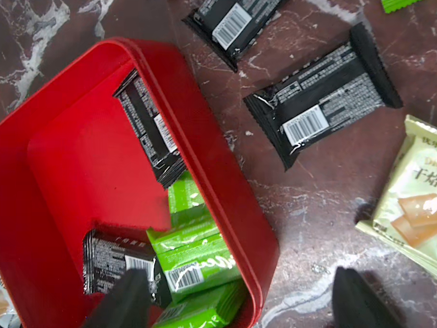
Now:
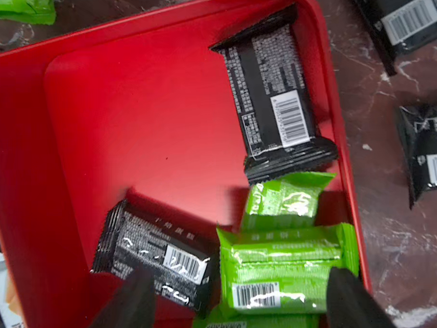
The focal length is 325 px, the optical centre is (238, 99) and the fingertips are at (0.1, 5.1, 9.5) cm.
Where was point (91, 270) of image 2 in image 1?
[86, 292]
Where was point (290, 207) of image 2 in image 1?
[195, 199]
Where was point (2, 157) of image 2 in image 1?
out of view
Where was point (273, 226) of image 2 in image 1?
[189, 217]
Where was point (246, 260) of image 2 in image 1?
[169, 249]
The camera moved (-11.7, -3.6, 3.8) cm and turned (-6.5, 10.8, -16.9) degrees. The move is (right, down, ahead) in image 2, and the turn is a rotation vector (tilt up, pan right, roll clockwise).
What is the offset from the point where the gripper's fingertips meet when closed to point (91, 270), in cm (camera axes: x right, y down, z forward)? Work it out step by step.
Match in image 1: (86, 292)
Lens distortion: small
Without the rotation = (86, 292) rotated by (6.5, -10.8, 16.9) degrees = (-36, 202)
Disparity in x = -36 − 91 = -127 px
Pixels from centre = -36 − 238 = -274 px
Depth = (focal length × move right − pixels from centre × move ahead) ÷ disparity = (325 × (-11.7) − (-274) × 3.8) ÷ (-127) = (-3802.5 − (-1041.2)) ÷ (-127) = -2761.3 ÷ (-127) = 21.7 cm
Right of the camera ≈ -9.8 cm
Down from the camera ≈ 10.6 cm
Offset = (right, down, depth) − fingertips = (-9.8, 10.6, 21.7) − (0.1, 5.1, 9.5) = (-9.9, 5.5, 12.2) cm
Between the fingers? no
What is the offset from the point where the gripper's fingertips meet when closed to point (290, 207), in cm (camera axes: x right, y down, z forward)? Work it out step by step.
Match in image 1: (195, 199)
Lens distortion: small
Without the rotation = (195, 199) rotated by (6.5, -10.8, 16.9) degrees = (110, 138)
Disparity in x = 110 − 290 = -180 px
Pixels from centre = 110 − 238 = -128 px
Depth = (focal length × move right − pixels from centre × move ahead) ÷ disparity = (325 × (-11.7) − (-128) × 3.8) ÷ (-180) = (-3802.5 − (-486.4)) ÷ (-180) = -3316.1 ÷ (-180) = 18.4 cm
Right of the camera ≈ 2.9 cm
Down from the camera ≈ 5.7 cm
Offset = (right, down, depth) − fingertips = (2.9, 5.7, 18.4) − (0.1, 5.1, 9.5) = (2.8, 0.6, 8.9) cm
Between the fingers? no
